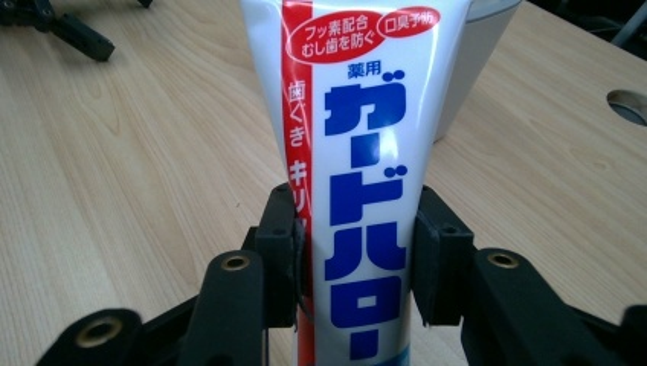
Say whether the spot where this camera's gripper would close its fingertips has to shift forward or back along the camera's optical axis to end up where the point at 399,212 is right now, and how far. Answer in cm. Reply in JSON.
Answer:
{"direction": "back", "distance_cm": 3.3}

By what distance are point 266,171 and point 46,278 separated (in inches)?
5.71

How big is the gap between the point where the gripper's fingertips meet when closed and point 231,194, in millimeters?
139

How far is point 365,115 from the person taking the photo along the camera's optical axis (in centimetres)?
7.4

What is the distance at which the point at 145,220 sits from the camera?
216mm

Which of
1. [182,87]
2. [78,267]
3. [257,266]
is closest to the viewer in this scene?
[257,266]

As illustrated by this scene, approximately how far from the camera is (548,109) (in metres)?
0.300

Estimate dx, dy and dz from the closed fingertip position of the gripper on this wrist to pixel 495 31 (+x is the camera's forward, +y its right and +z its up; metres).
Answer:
(0.074, 0.089, 0.092)

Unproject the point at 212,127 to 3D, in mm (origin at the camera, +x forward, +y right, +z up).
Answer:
(265, -88, 44)

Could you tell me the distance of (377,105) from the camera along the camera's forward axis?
0.074 m

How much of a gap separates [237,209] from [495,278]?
0.608ft

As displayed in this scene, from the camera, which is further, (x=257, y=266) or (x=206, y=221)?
(x=206, y=221)

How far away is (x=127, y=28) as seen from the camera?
1.097 feet

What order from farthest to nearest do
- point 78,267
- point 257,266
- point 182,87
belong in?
1. point 182,87
2. point 78,267
3. point 257,266

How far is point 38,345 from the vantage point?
0.173 m

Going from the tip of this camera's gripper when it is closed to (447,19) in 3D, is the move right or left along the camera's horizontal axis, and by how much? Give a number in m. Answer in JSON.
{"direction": "right", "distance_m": 0.017}

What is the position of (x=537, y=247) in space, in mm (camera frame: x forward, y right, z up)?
(220, 143, -43)

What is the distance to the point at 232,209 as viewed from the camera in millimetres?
224

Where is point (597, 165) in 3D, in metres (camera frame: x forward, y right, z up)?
(0.265, 0.221, 0.014)

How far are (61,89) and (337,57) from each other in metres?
0.312

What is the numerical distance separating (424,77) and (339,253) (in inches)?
1.79

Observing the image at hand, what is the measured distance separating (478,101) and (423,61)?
26.2 centimetres

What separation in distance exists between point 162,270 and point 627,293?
0.286 meters

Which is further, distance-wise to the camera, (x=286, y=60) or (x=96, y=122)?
(x=96, y=122)

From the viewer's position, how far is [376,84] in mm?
73

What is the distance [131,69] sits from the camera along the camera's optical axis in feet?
0.981

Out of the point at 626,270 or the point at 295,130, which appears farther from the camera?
the point at 626,270
